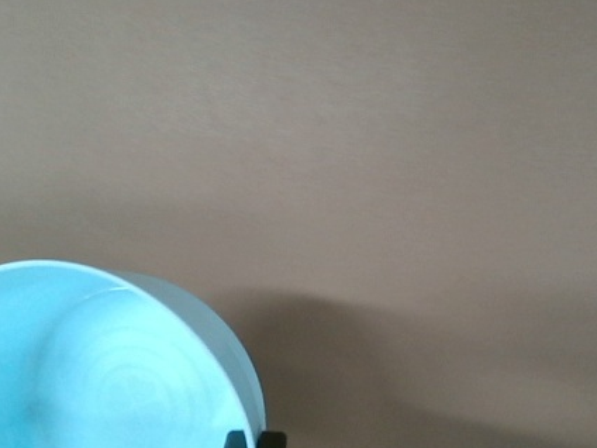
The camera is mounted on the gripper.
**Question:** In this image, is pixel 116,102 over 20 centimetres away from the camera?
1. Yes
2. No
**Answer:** 1

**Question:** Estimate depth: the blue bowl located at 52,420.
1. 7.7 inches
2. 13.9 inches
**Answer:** 1

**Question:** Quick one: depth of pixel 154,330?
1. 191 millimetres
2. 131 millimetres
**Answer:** 1

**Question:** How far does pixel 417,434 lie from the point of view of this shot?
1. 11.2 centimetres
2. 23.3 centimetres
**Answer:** 2

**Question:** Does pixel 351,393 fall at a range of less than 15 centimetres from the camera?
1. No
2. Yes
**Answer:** 1

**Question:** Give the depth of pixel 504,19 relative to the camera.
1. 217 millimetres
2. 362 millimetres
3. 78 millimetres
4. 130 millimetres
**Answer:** 1

